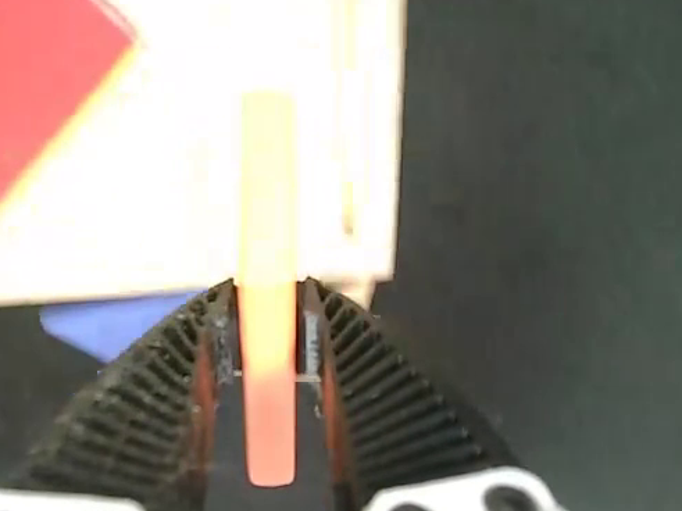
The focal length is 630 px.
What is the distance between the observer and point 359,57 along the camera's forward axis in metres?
0.160

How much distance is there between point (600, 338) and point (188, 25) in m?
0.161

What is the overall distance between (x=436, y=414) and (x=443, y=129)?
0.317 ft

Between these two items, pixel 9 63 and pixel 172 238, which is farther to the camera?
pixel 172 238

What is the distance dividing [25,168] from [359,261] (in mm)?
90

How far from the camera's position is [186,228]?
6.43 inches

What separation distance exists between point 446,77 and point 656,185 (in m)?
0.076

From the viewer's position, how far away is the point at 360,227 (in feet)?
0.576

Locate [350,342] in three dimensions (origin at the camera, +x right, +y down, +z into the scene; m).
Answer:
(0.002, 0.016, 0.115)

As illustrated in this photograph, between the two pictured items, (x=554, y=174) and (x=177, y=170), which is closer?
(x=177, y=170)

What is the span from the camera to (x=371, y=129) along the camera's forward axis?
167 mm

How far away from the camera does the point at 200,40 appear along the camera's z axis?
5.92 inches

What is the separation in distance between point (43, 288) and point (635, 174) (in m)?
0.169

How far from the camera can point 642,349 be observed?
219 millimetres

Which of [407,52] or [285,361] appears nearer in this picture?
[285,361]

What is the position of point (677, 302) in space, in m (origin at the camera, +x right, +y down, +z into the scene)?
(0.110, 0.015, 0.214)

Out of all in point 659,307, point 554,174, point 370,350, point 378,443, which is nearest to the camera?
point 378,443

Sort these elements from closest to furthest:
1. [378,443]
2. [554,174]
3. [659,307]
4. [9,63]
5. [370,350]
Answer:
[378,443] < [370,350] < [9,63] < [554,174] < [659,307]

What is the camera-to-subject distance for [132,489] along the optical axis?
8.1 cm

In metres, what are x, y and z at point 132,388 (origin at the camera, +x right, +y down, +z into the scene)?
(-0.032, 0.020, 0.096)

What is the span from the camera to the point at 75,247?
160 millimetres

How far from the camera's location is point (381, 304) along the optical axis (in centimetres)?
19.2
